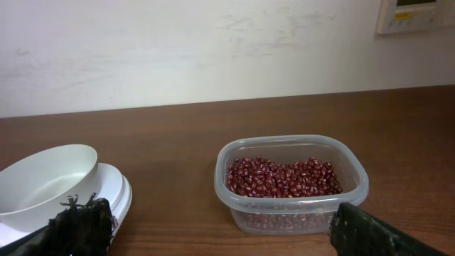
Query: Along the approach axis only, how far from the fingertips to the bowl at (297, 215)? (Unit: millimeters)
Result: 104 mm
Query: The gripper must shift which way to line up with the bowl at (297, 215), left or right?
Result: right
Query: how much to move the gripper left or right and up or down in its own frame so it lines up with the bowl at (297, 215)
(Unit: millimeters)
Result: right: 73 mm, down: 108 mm
